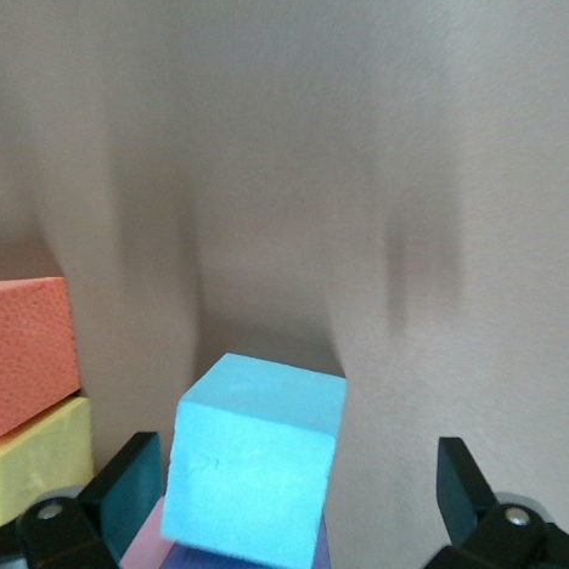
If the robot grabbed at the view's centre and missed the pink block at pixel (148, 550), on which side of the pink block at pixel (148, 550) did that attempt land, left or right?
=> right
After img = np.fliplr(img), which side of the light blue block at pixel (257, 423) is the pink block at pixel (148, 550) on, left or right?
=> right
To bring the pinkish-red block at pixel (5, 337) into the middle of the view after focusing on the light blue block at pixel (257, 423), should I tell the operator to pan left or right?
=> left
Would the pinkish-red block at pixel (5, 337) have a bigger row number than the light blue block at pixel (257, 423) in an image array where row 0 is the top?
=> no
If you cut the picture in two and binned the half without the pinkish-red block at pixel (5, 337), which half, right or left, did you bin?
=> right
